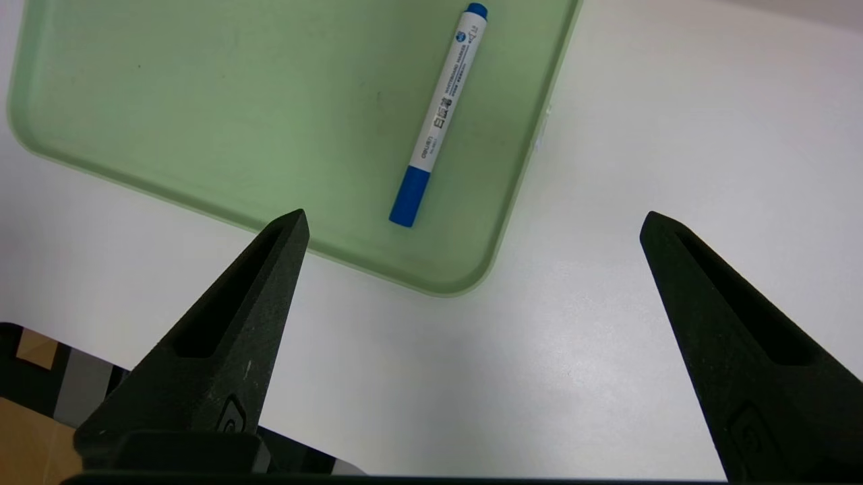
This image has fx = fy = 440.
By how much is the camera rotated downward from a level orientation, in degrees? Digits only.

80

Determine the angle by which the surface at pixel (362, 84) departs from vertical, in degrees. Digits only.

90

